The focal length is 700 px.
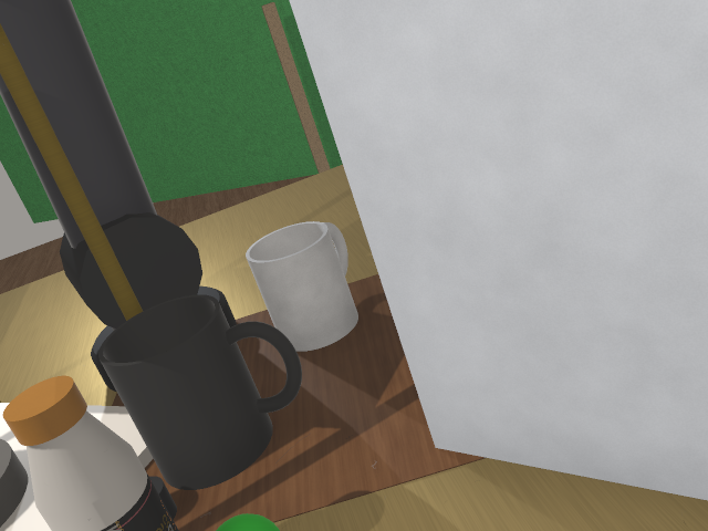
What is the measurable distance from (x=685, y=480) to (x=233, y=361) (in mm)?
257

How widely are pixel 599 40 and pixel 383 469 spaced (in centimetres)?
26.3

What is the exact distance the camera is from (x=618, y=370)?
0.309 m

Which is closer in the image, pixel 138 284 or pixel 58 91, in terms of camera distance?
pixel 58 91

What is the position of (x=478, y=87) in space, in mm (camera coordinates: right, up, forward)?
(49, 70, 277)

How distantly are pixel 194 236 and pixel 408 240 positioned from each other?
0.623 metres

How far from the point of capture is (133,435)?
0.499 meters

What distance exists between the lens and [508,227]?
302 millimetres

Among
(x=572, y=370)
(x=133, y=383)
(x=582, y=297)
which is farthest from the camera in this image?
(x=133, y=383)

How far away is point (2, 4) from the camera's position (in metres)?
0.471

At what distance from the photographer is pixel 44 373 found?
2.196 ft

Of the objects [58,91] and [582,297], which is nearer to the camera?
[582,297]

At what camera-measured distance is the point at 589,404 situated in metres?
0.328

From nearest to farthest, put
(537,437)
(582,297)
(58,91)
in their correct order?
(582,297) < (537,437) < (58,91)

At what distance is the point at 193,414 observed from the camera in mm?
416

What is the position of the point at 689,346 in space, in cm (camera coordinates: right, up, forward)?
(13.7, -3.3, 28.4)

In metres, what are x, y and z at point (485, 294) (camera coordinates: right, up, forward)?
(0.062, -0.014, 0.328)

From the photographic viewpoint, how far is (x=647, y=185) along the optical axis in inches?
10.23

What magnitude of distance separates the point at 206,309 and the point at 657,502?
28.8 centimetres

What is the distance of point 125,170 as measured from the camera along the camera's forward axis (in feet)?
1.772

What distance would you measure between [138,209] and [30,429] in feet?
0.960

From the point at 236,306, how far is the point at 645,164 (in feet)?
1.564
